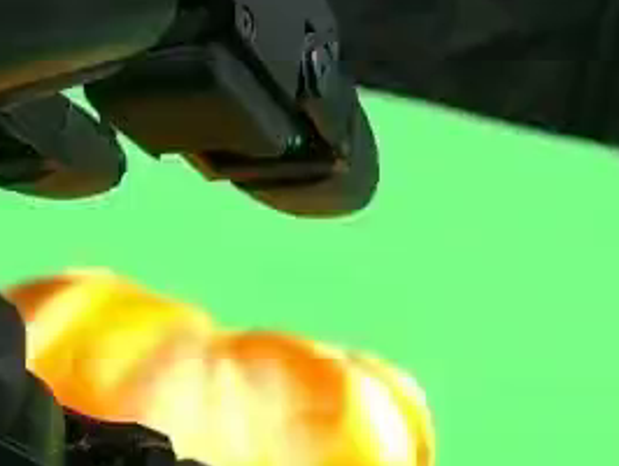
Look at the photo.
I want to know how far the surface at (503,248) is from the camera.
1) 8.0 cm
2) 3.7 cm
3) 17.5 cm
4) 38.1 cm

4

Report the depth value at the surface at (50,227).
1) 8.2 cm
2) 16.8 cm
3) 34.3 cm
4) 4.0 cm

3

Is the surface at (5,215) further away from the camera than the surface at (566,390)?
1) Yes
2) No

1

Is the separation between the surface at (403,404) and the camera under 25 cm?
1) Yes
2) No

1

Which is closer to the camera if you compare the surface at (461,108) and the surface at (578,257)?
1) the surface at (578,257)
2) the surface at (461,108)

1

